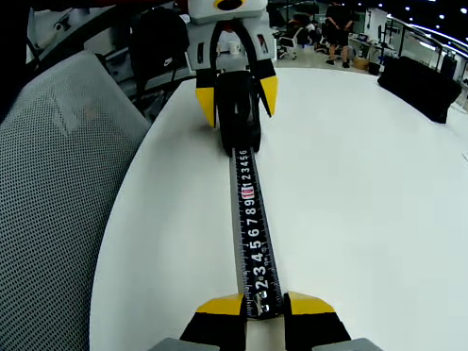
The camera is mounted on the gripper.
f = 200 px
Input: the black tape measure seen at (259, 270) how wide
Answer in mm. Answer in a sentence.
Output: A gripper closing on the black tape measure seen at (259, 270) needs an opening of about 22 mm.
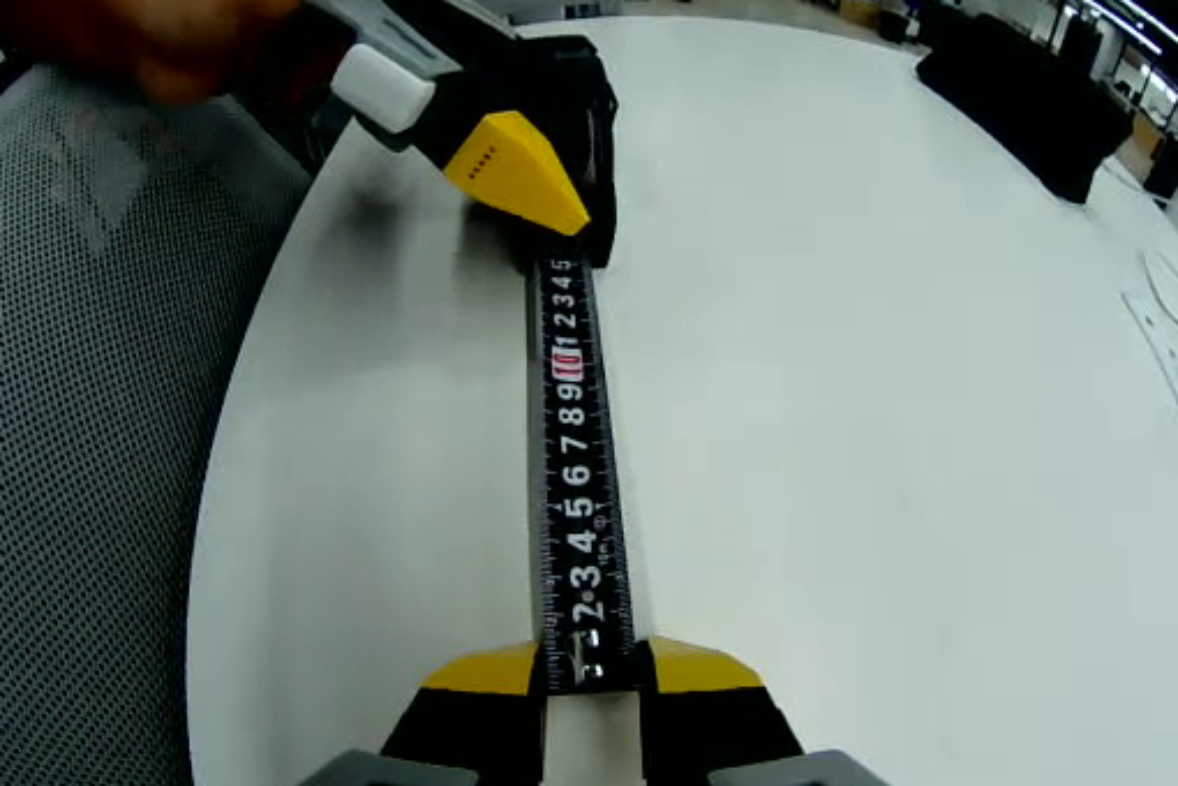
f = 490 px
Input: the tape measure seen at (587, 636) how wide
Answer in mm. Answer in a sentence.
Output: A gripper closing on the tape measure seen at (587, 636) needs an opening of about 23 mm.
